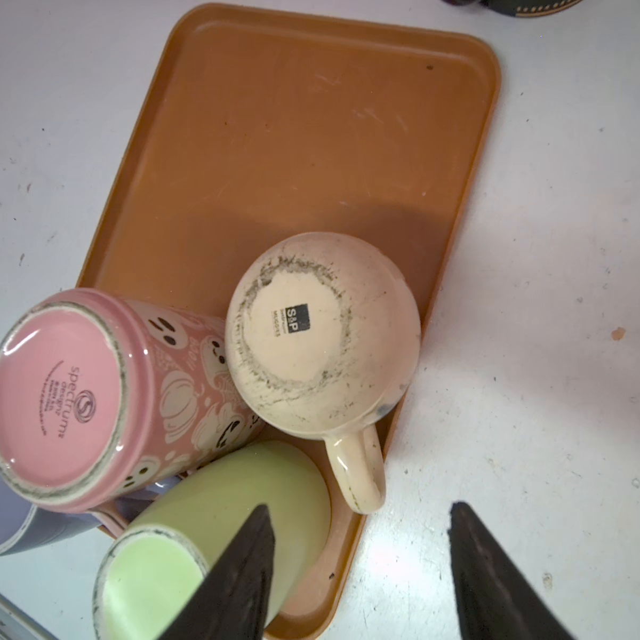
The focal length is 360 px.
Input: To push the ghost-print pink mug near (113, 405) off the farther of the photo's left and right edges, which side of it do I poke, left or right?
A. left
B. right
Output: A.
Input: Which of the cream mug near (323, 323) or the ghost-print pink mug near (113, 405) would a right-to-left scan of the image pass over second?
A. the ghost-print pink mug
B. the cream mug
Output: A.
